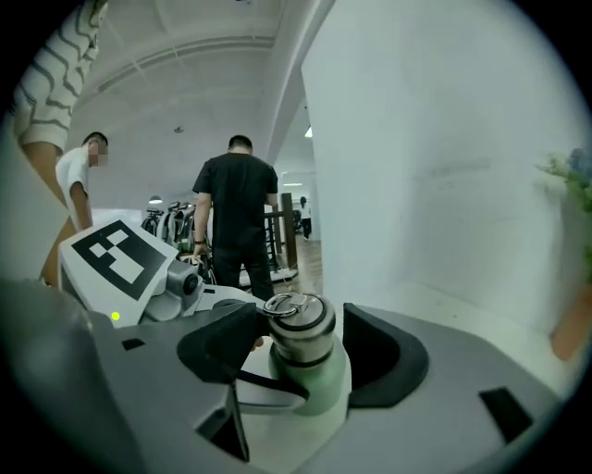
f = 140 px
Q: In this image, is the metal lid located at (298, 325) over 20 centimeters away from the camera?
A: No.
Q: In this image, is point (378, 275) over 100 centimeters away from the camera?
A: No.
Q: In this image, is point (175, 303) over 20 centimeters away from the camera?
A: No.
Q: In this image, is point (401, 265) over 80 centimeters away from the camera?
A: No.
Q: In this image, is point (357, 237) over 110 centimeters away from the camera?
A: No.
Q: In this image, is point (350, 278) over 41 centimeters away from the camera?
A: Yes.
